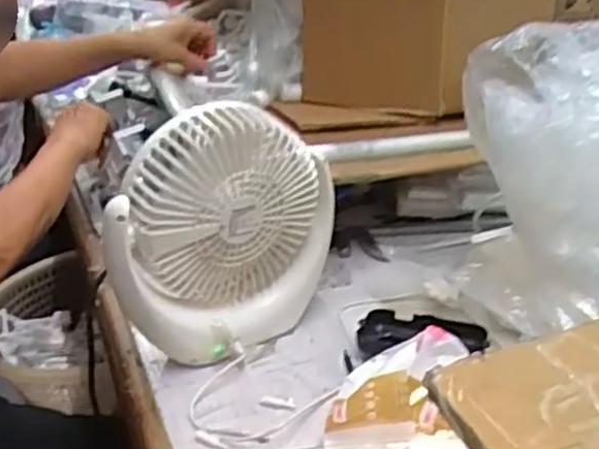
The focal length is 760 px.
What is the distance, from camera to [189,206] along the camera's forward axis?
0.60 meters

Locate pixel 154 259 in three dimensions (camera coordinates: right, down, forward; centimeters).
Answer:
(-11.6, 2.8, 61.3)

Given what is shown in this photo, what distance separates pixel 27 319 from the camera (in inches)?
44.52

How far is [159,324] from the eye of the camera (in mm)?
644

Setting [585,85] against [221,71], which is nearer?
[585,85]

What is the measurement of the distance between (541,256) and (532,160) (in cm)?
10.3

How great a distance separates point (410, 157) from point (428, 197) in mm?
123

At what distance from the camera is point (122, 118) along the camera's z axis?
3.341 feet

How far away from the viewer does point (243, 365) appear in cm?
66.0

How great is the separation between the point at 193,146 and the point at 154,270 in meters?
0.11

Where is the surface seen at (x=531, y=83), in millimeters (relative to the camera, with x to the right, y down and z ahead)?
(182, -111, 588)

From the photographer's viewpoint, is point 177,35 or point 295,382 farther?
point 177,35

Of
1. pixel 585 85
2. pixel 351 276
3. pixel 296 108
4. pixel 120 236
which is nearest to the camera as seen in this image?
pixel 585 85

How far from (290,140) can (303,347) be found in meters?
0.19

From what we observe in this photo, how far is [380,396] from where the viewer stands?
0.54m

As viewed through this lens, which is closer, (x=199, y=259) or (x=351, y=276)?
(x=199, y=259)

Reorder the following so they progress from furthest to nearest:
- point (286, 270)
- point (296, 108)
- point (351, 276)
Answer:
point (296, 108) > point (351, 276) > point (286, 270)

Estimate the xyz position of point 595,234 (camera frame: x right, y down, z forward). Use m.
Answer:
(0.235, 0.008, 0.591)

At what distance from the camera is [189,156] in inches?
22.97

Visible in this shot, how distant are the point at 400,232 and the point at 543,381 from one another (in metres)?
0.48

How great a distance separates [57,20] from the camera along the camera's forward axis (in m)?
1.60

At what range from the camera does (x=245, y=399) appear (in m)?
0.62

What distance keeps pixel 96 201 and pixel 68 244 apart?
26.1 cm
